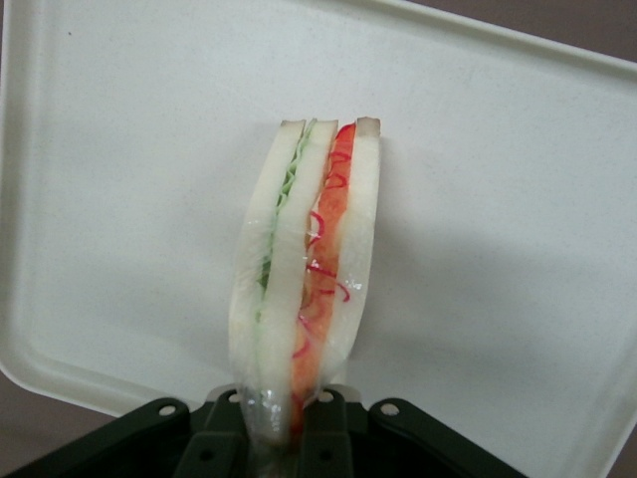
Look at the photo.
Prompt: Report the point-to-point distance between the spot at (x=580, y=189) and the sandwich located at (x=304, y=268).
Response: 0.159m

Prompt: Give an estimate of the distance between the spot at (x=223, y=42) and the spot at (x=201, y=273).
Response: 0.126m

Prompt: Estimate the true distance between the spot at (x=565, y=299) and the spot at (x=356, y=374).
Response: 0.125m

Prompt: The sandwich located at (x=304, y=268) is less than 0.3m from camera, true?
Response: yes

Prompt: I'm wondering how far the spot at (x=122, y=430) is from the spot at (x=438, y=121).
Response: 0.185m

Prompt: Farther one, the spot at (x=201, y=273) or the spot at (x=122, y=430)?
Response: the spot at (x=201, y=273)

